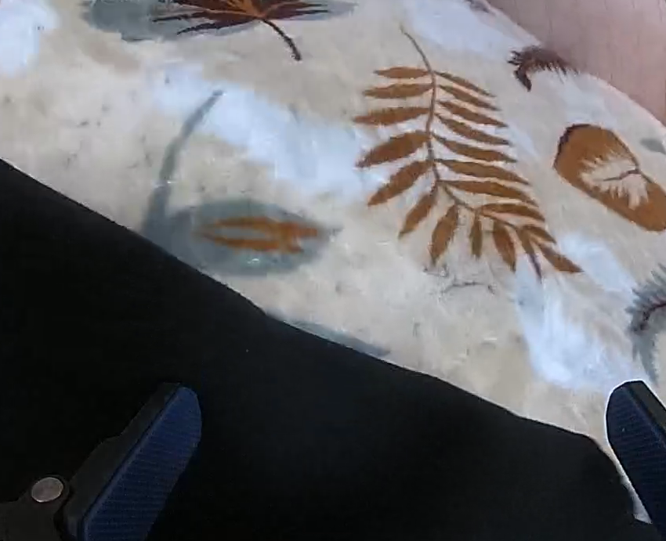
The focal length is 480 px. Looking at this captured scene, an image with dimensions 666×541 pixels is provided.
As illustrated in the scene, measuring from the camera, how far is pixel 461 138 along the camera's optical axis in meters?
0.254

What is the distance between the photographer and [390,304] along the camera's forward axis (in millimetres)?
180

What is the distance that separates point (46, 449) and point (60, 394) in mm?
14

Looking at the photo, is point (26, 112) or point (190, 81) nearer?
point (26, 112)

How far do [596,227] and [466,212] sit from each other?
0.370ft

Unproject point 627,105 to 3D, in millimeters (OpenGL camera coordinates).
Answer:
(322, 183, -438)

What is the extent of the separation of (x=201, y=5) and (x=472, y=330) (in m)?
0.206

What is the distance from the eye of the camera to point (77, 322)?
0.364 feet

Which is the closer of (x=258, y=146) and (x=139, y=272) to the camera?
(x=139, y=272)

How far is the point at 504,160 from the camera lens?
0.256 m

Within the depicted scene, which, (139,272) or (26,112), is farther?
(26,112)

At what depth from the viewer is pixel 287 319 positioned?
159mm

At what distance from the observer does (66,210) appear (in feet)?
0.410

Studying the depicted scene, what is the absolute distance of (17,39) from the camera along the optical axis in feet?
0.518

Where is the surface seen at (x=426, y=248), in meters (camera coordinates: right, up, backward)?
(0.039, 0.009, -0.201)

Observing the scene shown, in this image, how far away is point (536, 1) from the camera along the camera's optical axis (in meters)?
0.433

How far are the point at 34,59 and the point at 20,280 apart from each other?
0.111 m
